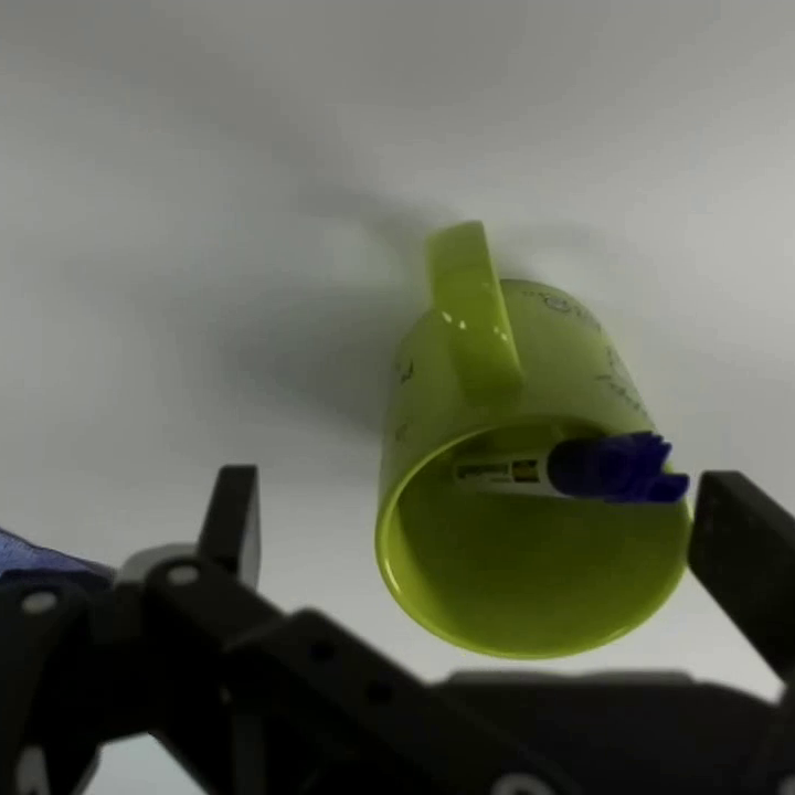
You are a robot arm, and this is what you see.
Question: Ranking the objects by how close they appear to the image's bottom edge, closest first, does the blue cap at column 606, row 467 rank above the handle?
Answer: yes

Question: To slide the handle away from the blue cap at column 606, row 467, which way do I push it, right or left, from the camera's view?
Answer: left

Question: If someone behind the camera can't find the blue cap at column 606, row 467, should I say check to the right or left of the handle?
Answer: right

Question: Once the picture is rotated 180 degrees, which would have the smaller top-origin y pixel value, the handle or the blue cap at column 606, row 467?
Answer: the blue cap

